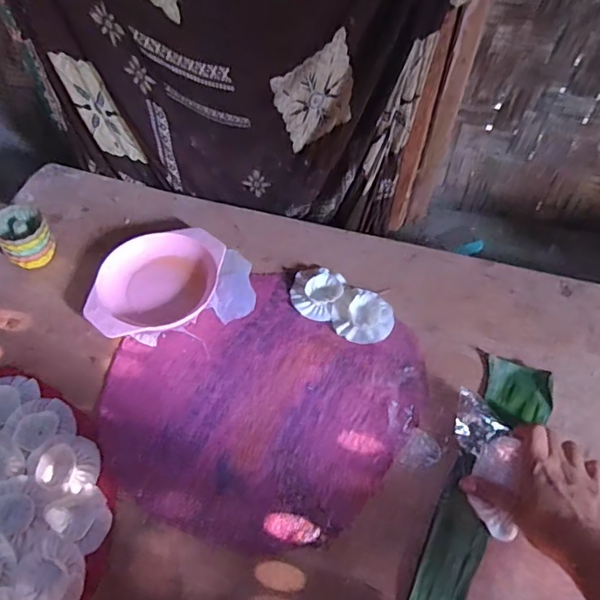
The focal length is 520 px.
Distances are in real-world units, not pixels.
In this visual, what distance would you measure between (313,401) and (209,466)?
135mm

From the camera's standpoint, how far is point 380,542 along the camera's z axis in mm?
500

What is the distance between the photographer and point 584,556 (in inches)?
17.18

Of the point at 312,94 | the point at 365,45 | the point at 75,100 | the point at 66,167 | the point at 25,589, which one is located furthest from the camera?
the point at 66,167

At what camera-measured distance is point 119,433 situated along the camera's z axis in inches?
21.46

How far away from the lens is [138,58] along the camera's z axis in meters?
0.623

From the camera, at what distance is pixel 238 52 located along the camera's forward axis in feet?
1.911

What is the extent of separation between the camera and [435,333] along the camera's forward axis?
634mm

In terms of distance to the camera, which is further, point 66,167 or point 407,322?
point 66,167

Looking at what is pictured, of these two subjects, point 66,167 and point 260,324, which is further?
point 66,167

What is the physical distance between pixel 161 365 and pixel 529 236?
59.6 centimetres

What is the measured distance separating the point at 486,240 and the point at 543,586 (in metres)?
0.500

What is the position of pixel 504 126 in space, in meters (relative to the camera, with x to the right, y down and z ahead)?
(0.277, -0.234, 0.745)

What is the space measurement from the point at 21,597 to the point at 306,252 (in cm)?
49.5

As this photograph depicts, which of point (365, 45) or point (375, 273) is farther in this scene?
point (375, 273)

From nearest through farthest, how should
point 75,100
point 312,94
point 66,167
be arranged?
point 312,94, point 75,100, point 66,167

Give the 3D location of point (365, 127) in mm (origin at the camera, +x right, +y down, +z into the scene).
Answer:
(72, -196, 612)

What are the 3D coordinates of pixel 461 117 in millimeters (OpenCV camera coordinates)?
(221, -251, 752)

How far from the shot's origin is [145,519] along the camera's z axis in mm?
498

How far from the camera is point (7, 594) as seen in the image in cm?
44.1

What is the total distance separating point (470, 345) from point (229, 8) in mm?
455

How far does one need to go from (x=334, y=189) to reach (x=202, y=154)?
7.48 inches

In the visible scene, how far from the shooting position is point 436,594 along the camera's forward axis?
1.563 feet
